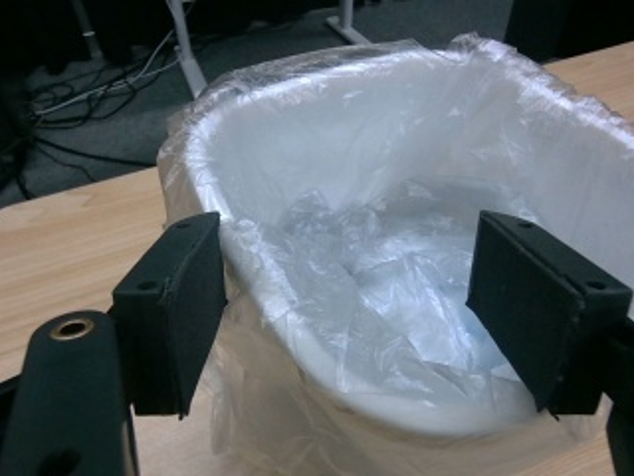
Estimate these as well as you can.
The point at x=107, y=82 appears at a camera distance of 1.75 m.
Comparing the point at x=631, y=110 and the point at x=36, y=84, the more distant object is the point at x=36, y=84.
The distance between the lens and the point at x=216, y=64 is 1.87 m.
